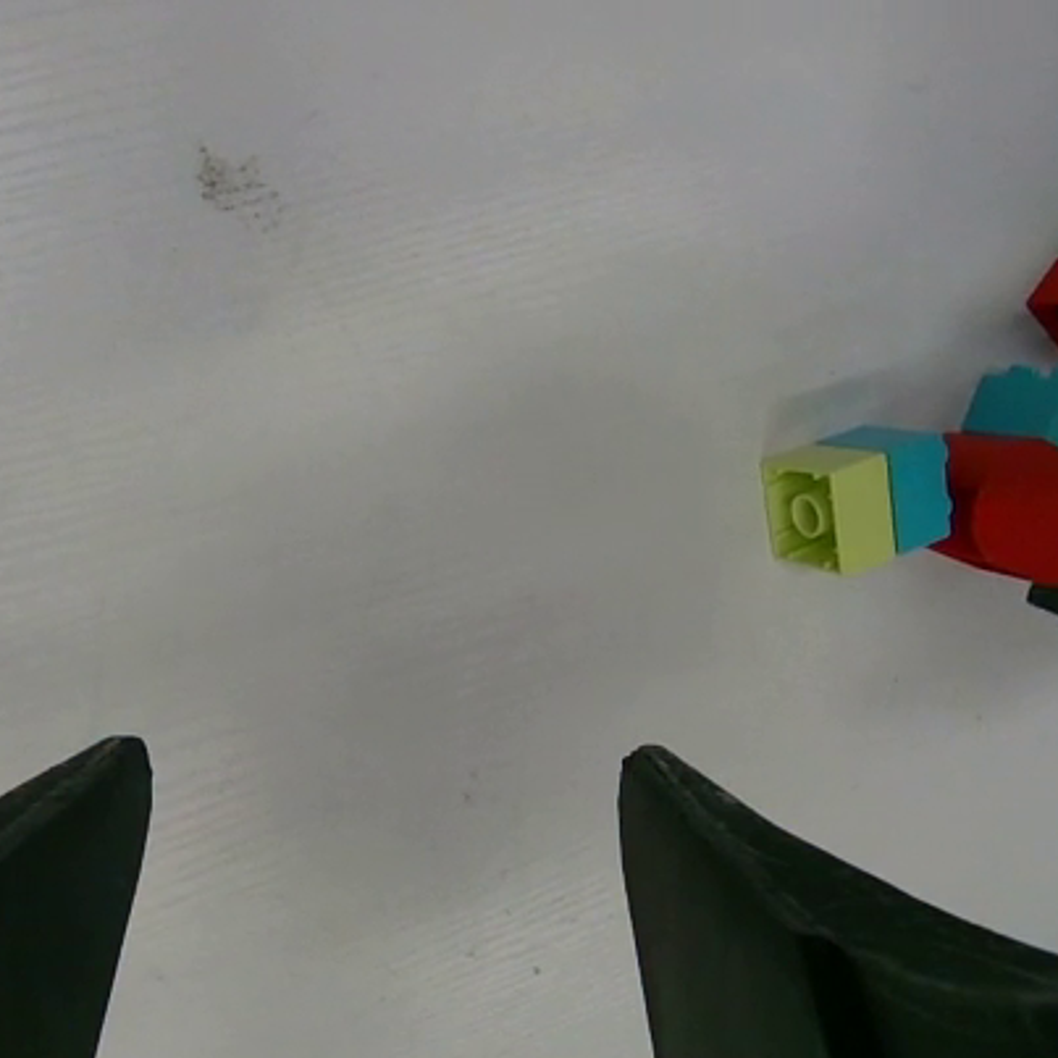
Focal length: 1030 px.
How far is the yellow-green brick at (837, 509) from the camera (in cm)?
29.1
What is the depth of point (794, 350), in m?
0.301
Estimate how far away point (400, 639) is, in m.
0.285
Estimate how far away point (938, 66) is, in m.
0.293
